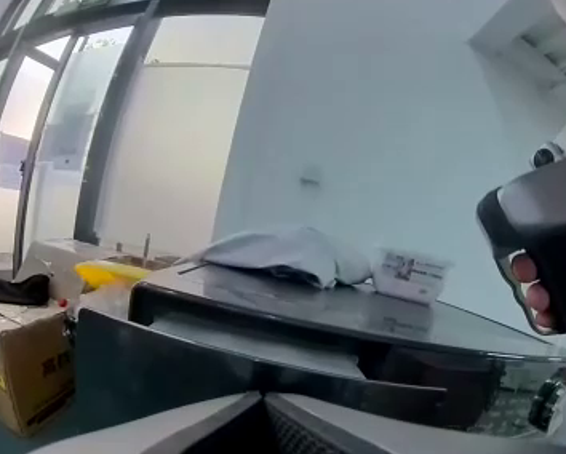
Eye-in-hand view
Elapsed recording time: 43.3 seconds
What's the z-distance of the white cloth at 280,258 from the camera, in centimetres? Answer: 34cm
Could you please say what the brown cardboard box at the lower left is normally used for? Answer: Storing or shipping goods
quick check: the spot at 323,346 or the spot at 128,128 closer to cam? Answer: the spot at 323,346
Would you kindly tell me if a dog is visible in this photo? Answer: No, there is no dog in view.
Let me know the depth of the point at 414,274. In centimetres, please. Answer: 42cm
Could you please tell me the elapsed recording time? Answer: The elapsed recording time is 43.3 seconds.
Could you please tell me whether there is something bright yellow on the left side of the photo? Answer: Yes, there is.
